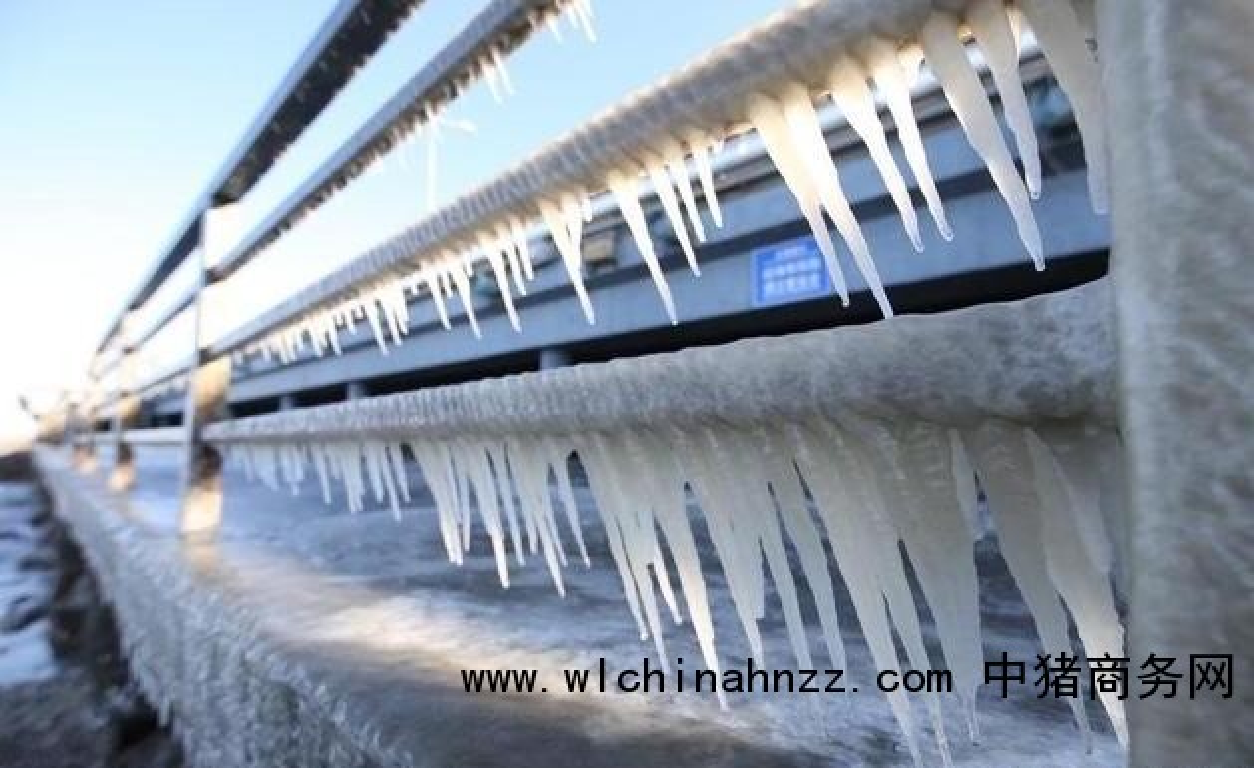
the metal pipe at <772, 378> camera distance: 69.3 cm
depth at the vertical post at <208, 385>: 278.3 cm
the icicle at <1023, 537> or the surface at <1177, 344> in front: the surface at <1177, 344>
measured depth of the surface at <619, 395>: 82.8 cm
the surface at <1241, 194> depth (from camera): 47.9 cm
